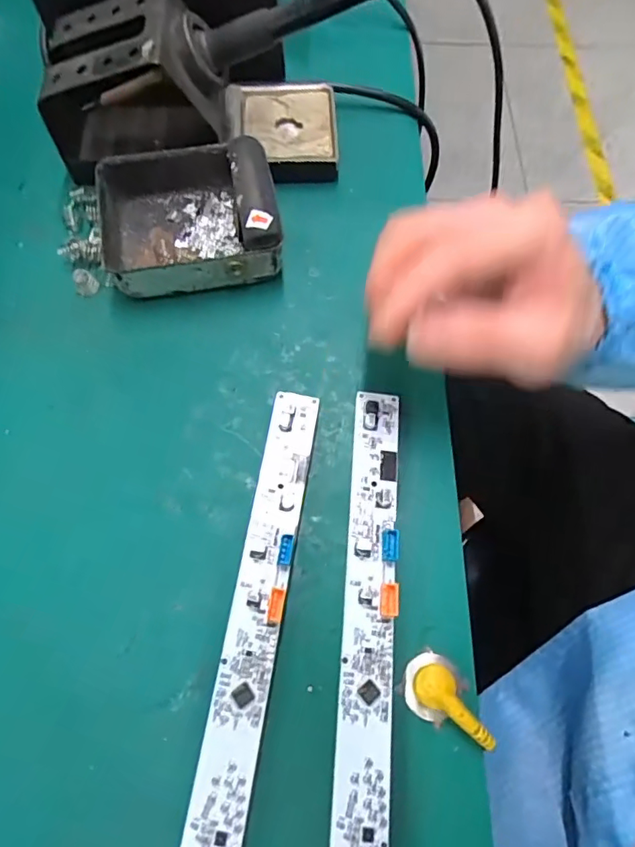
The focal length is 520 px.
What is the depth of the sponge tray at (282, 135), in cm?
32.7
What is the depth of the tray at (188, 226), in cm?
28.6
